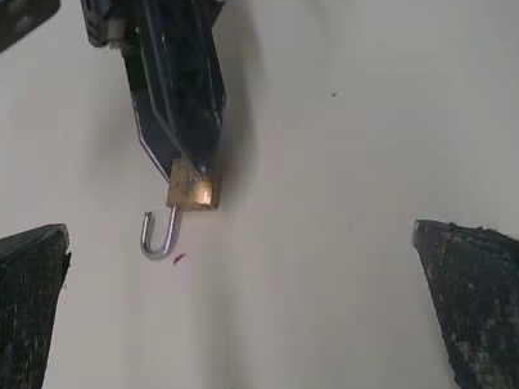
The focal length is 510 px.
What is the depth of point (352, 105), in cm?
20.7
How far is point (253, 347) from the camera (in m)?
0.181
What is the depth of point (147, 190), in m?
0.258
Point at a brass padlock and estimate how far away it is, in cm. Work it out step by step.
Location: (194, 191)
Edges: (170, 183), (220, 191)
Size in the image = sqrt((220 - 170)^2 + (191 - 183)^2) = 51 px
True size ≈ 2.2 cm
Depth = focal length * true size / size in the image = 510 * 2.2 / 51 = 22.0 cm
